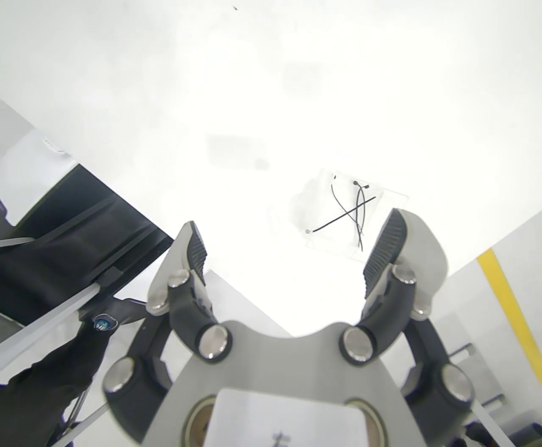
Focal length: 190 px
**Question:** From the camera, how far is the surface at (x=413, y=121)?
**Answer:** 23.0cm.

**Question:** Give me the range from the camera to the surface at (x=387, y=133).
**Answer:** 23.2cm.

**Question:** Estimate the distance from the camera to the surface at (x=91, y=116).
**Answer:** 20.0cm.

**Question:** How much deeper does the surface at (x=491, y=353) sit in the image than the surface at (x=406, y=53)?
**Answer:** 111.5cm.

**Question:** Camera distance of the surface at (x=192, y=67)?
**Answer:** 19.6cm.

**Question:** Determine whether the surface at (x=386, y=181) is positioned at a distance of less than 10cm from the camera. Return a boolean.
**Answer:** False

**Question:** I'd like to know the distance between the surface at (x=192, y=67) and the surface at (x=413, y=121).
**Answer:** 25.8cm.

